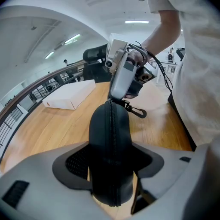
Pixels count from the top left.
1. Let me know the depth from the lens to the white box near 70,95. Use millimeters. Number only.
269
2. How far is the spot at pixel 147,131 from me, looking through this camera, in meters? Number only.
0.156
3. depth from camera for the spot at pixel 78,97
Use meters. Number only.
0.284
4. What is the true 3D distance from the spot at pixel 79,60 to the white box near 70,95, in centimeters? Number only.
485.1
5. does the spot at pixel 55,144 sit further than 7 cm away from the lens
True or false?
True
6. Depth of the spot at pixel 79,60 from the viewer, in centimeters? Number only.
345.2
